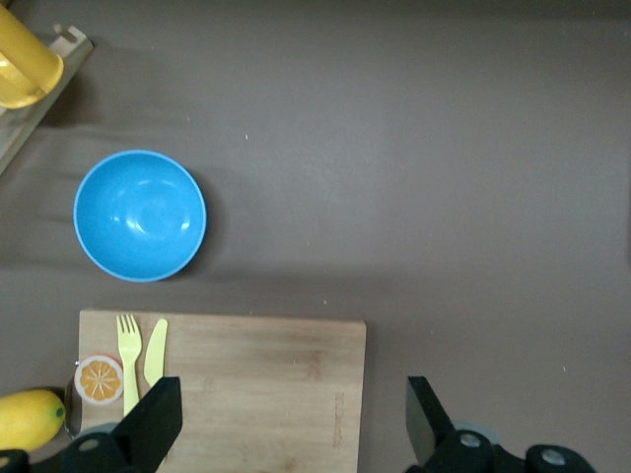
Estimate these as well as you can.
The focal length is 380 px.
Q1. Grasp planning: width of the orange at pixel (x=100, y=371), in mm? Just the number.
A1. 54

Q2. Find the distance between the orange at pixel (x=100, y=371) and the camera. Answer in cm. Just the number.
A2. 43.0

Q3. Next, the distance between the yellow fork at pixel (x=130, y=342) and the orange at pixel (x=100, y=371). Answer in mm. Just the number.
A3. 49

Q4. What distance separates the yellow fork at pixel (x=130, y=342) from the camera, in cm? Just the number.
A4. 42.9

